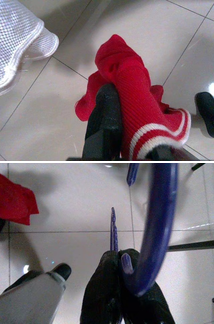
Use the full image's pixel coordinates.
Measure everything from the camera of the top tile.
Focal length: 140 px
the red knitted garment at (x=133, y=90) distance to camera ... 2.7 inches.
camera depth of the spot at (x=172, y=5) ... 27.1 inches.
the spot at (x=195, y=143) depth from viewpoint ... 22.8 inches.
